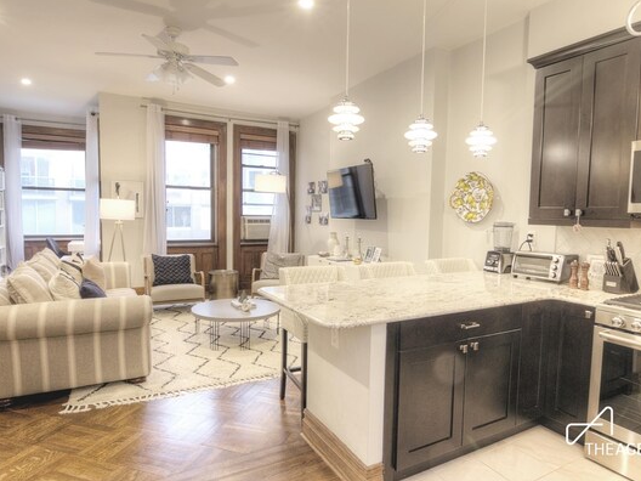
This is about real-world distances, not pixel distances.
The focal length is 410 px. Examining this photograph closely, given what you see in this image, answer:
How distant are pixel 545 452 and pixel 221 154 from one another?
6430 millimetres

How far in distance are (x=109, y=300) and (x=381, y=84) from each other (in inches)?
154

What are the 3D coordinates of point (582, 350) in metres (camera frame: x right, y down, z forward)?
(1.61, 0.68, 2.50)

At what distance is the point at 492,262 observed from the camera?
362 centimetres

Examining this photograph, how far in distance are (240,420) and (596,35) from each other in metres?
3.69

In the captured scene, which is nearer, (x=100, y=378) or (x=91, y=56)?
(x=100, y=378)

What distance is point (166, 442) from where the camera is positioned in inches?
104

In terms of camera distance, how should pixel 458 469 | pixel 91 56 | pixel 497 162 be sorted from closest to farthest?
pixel 458 469, pixel 497 162, pixel 91 56

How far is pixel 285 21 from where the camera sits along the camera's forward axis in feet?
12.4

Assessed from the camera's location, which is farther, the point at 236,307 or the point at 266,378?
the point at 236,307

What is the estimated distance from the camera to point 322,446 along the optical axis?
247 cm

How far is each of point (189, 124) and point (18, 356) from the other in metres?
4.91

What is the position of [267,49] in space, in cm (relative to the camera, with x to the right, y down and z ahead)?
(-57, -208, 444)

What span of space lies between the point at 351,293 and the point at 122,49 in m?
3.95

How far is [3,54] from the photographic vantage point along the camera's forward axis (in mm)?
4753

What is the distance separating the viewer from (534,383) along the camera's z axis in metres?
2.67

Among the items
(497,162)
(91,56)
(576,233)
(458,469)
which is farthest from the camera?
(91,56)

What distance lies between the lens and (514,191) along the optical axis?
3.72m

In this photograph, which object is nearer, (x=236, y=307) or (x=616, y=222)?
(x=616, y=222)

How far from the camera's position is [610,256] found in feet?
9.19

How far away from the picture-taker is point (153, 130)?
6.60m

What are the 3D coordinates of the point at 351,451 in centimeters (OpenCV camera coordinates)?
(17, 113, 221)

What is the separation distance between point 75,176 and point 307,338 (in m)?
7.48
